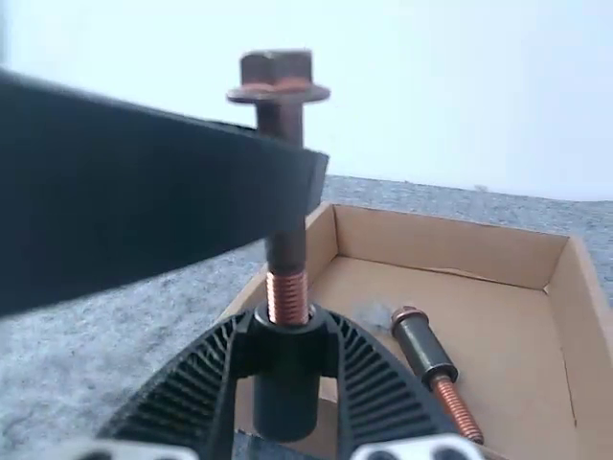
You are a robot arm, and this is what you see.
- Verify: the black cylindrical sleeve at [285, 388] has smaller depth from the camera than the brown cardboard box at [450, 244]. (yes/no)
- yes
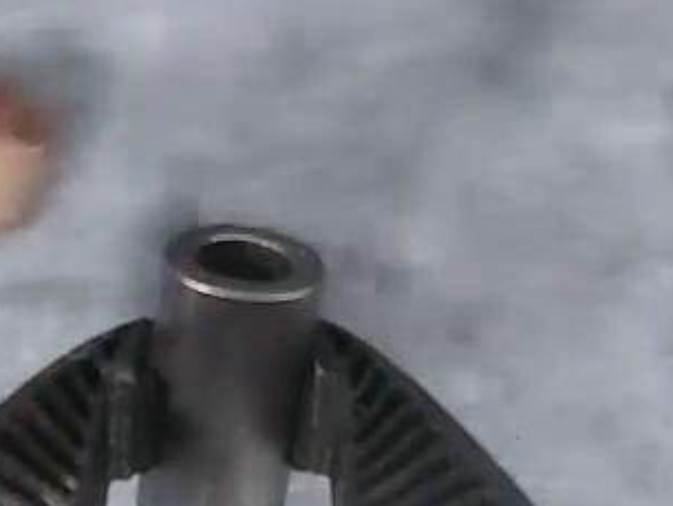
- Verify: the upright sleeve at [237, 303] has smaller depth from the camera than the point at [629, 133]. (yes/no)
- yes
